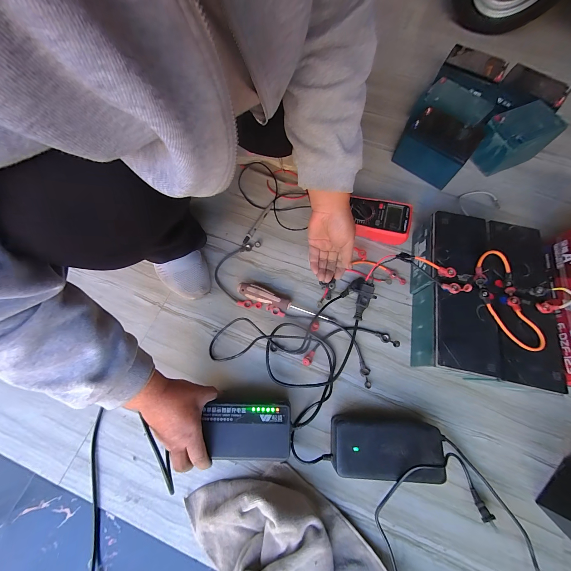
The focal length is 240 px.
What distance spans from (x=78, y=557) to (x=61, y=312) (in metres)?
0.418

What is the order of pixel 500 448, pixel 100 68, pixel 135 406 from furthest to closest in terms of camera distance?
pixel 500 448 → pixel 135 406 → pixel 100 68

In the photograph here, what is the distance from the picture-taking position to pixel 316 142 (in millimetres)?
318

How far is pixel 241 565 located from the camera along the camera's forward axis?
13.27 inches

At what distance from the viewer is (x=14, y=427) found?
1.413ft

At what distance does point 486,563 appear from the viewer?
0.374 metres

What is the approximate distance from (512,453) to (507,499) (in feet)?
0.237

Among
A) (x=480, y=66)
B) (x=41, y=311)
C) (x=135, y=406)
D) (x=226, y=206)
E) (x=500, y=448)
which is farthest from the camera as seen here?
(x=480, y=66)

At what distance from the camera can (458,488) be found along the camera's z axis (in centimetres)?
40.4

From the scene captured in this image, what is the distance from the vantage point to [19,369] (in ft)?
0.747

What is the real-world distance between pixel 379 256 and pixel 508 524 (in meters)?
0.489

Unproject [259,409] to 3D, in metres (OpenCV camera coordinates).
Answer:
(-0.042, 0.199, 0.391)

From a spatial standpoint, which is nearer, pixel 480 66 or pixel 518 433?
pixel 518 433

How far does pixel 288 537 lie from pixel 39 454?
1.440ft

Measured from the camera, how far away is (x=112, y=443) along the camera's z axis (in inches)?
16.70

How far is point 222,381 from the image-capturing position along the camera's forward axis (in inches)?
17.83

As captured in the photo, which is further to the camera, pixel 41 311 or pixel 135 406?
pixel 135 406

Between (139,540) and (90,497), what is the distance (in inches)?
4.13

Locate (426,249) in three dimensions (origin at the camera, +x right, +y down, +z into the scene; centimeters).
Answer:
(27.6, -7.1, 47.6)

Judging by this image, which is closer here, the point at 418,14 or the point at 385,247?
the point at 385,247

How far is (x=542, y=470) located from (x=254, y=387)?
512 millimetres

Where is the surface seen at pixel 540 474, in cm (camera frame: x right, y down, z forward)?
(43.2, 32.1, 41.2)

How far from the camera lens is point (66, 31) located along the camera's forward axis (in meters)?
0.077
